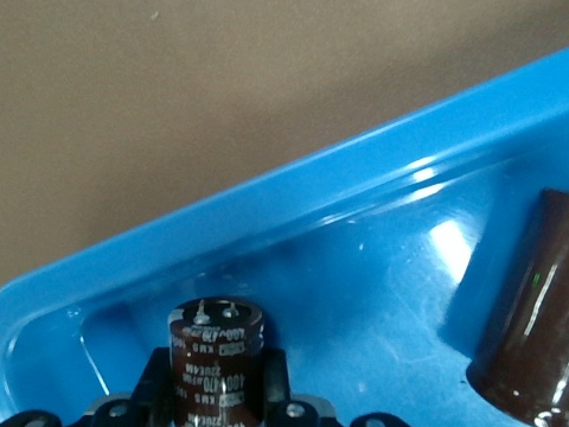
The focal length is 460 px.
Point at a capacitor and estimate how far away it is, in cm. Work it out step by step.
Location: (216, 395)
Edge pixels: (173, 384), (262, 384)
Apparent span = 262 − 173 = 89 px
Real span ≈ 2.7 cm
Distance = focal length × real span ÷ apparent span = 460 × 2.7 ÷ 89 = 14.0 cm
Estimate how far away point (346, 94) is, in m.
0.139
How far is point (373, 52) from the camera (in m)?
0.135
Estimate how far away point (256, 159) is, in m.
0.147
